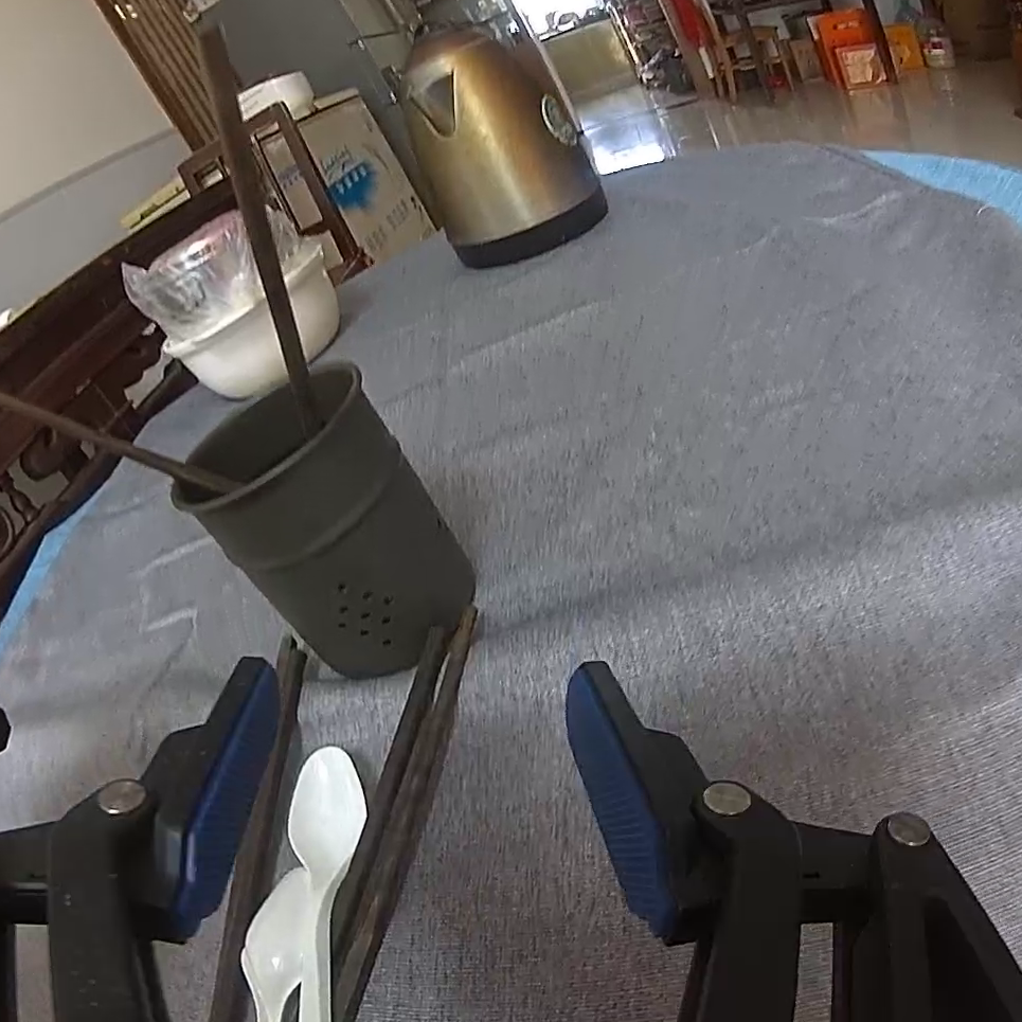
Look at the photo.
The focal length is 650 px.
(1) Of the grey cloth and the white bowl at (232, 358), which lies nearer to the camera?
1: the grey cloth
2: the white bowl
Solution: 1
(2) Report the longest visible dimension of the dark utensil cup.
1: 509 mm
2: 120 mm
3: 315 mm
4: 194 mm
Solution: 2
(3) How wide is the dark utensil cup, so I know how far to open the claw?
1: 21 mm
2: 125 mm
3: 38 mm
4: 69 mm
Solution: 4
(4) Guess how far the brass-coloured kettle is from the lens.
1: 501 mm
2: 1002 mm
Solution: 1
